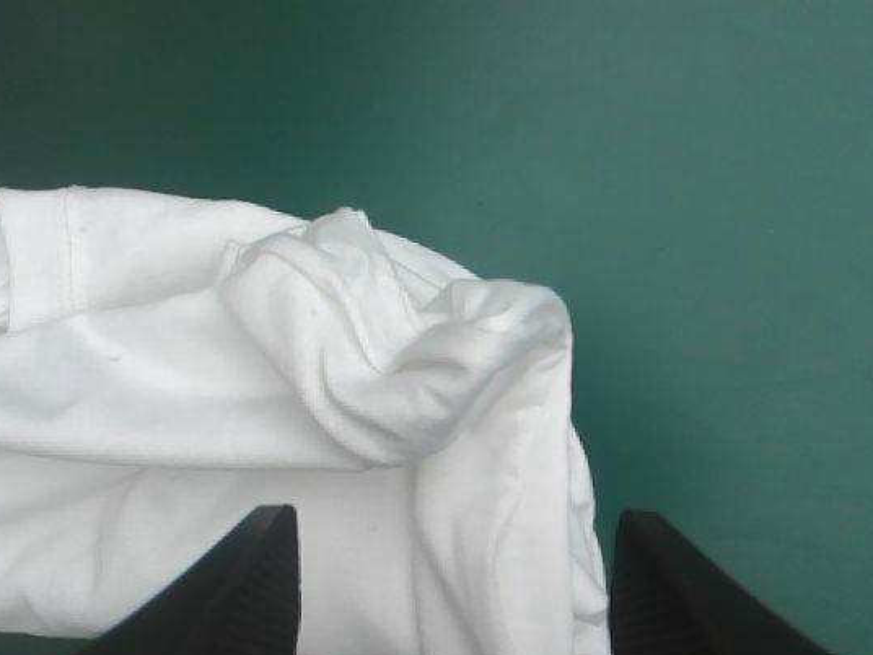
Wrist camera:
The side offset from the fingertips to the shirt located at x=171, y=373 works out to 7.0 cm left.
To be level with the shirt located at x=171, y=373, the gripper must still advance 8.4 cm.
